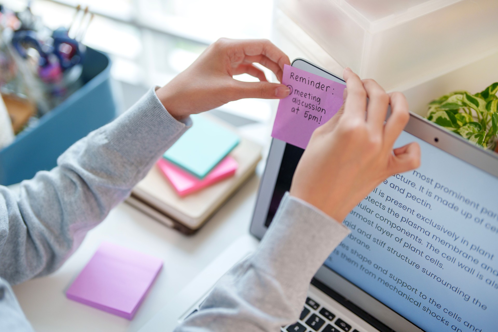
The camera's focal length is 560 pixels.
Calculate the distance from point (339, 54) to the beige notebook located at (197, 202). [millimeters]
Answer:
~241 millimeters
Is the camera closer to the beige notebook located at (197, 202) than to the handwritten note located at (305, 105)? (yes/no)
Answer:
no
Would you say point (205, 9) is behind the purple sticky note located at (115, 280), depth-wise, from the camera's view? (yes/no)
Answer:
yes
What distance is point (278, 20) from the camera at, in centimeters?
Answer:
~57.7 centimeters
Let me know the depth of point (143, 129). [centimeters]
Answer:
~53.3 centimeters
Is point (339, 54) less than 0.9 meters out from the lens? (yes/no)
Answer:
yes
